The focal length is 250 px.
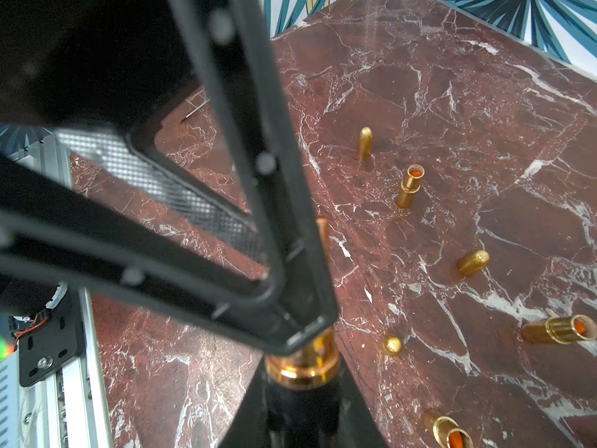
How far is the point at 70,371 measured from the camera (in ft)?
0.97

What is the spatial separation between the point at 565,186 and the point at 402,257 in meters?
0.20

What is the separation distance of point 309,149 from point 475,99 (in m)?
0.24

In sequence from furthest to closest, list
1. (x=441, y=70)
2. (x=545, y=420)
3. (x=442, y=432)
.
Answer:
(x=441, y=70) → (x=545, y=420) → (x=442, y=432)

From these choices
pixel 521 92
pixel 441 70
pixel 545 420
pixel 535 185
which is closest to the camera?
pixel 545 420

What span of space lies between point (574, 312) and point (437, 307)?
0.392 feet

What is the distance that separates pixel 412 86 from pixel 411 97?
2.1 centimetres

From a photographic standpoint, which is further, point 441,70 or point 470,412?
point 441,70

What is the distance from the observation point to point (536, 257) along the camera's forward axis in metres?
0.26

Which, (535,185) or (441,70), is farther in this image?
(441,70)

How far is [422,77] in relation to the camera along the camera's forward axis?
0.39 metres

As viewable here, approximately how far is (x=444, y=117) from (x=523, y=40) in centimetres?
21.7

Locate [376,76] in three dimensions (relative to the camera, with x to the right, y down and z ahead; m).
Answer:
(0.126, -0.223, 0.404)

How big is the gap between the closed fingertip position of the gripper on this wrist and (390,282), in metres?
0.21

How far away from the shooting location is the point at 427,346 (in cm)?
24.6

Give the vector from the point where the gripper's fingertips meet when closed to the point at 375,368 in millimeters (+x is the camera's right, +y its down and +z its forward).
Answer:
(74, 81, 150)

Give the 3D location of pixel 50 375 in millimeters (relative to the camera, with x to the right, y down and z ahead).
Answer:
(-288, 164, 296)

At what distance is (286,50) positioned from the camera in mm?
471

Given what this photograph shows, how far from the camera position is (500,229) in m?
0.28

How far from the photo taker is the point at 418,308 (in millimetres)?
261

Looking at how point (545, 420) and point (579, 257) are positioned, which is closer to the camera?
point (545, 420)

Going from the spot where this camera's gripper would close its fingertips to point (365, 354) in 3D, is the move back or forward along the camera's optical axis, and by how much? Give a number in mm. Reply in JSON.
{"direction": "forward", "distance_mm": 157}

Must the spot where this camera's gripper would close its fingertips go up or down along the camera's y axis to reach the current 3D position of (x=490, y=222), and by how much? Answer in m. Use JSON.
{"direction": "up", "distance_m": 0.051}

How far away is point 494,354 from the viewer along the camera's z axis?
0.23 meters

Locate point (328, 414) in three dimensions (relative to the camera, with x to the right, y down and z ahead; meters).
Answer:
(0.008, 0.048, 0.069)

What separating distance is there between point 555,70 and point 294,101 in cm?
37.5

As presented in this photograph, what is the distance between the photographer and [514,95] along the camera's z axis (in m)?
0.34
